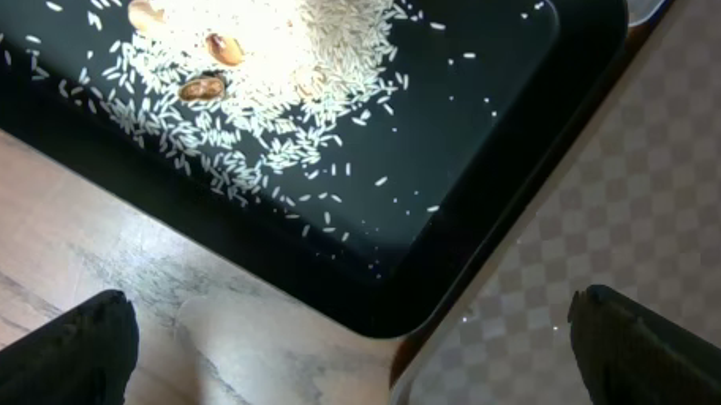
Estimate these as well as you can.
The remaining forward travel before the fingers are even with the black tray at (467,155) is 15.5 cm.
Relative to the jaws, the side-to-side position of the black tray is 5.9 cm right.
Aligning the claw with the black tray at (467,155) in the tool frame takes 5.9 cm right and 5.1 cm down.
